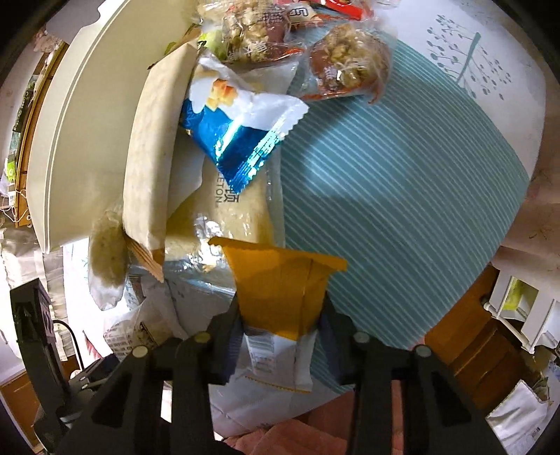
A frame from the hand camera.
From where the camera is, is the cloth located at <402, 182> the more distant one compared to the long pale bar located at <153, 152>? yes
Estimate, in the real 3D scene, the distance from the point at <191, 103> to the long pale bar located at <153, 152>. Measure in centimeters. 2.8
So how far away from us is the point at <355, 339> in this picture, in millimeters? 75
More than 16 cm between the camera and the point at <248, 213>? no
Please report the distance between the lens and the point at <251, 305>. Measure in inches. 3.8
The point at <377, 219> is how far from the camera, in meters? 0.111
